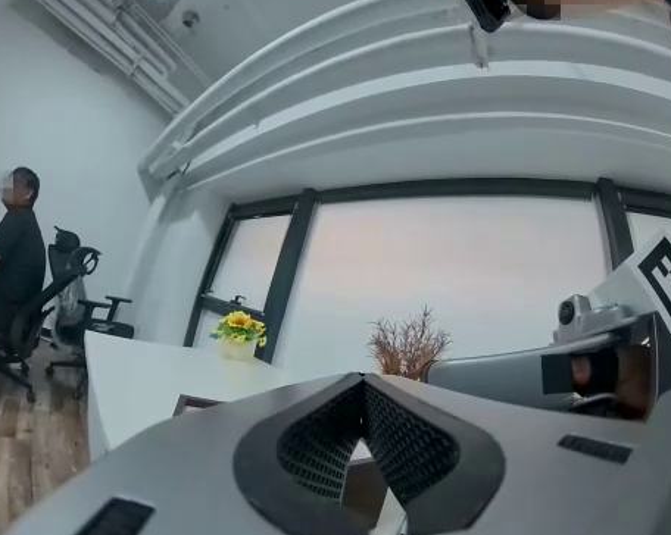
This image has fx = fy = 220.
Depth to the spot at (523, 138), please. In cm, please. Seen from the camera, the spot at (523, 138) lies at a depth of 63.4 cm.
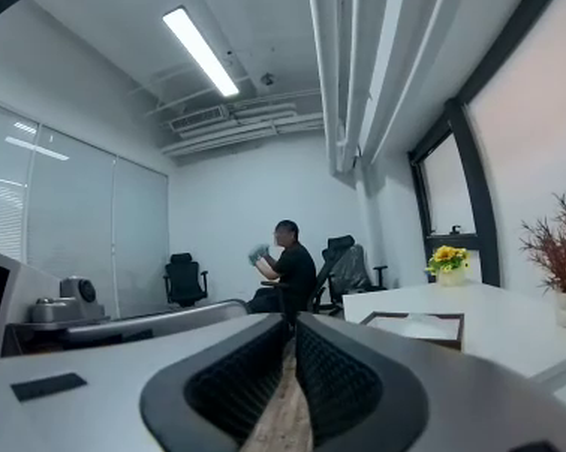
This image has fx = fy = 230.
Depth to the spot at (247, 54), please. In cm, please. Seen from the camera, the spot at (247, 54) lies at a depth of 223.7 cm.
